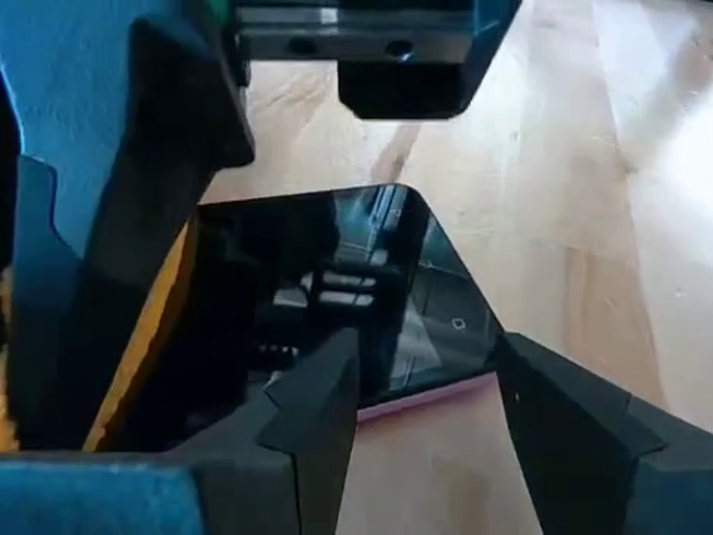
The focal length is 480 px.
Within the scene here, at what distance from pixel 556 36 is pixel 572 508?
23.4cm

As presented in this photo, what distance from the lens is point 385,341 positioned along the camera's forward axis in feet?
0.358

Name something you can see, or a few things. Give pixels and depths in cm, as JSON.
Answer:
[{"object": "black phone", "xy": [346, 303], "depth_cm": 11.5}]

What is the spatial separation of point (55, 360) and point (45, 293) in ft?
0.037

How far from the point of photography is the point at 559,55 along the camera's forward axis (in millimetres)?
220

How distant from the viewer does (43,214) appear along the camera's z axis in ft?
0.267

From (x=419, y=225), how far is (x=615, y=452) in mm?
85

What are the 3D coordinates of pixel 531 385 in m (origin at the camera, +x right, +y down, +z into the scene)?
(0.031, 0.021, 0.083)

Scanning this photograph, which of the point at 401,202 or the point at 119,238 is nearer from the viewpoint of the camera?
the point at 119,238

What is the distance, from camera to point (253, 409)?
0.225ft

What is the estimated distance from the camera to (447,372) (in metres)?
0.105

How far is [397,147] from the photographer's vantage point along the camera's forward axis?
0.159 metres

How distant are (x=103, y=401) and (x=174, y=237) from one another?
1.29 inches

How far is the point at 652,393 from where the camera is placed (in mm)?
106

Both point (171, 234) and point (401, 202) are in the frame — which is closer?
point (171, 234)

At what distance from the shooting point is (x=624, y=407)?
68 mm

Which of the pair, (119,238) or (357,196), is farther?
(357,196)

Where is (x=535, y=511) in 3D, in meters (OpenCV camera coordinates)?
(0.034, 0.046, 0.087)
